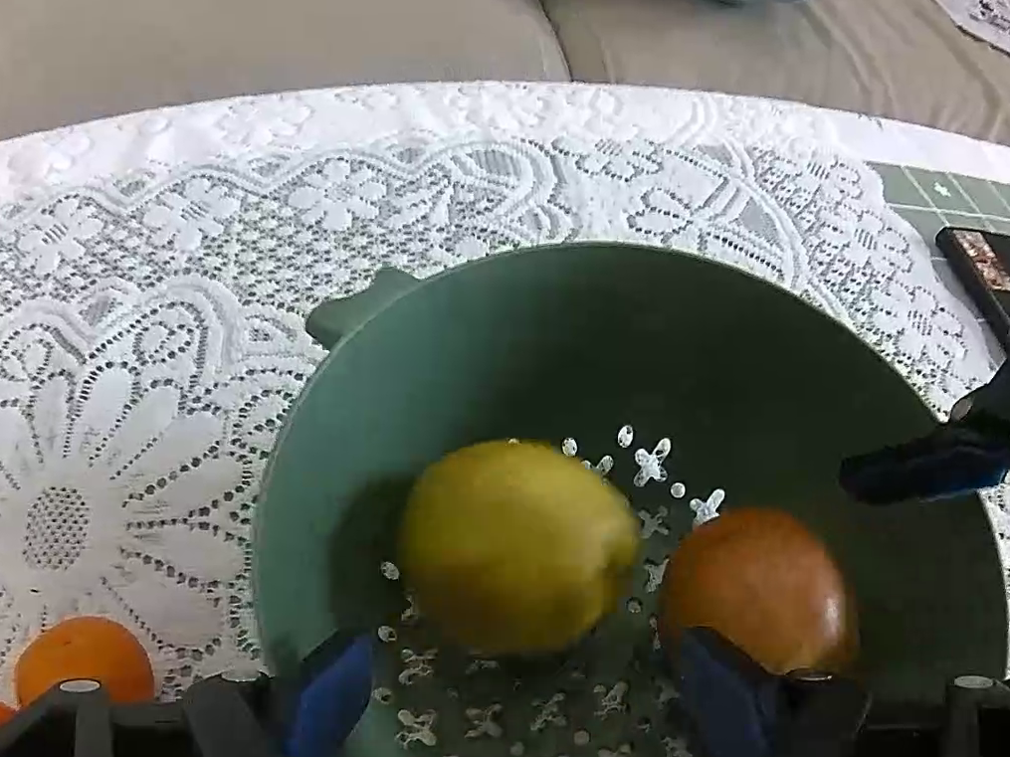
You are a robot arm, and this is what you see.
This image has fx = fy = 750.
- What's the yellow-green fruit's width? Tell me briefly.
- The yellow-green fruit is roughly 6.6cm across.
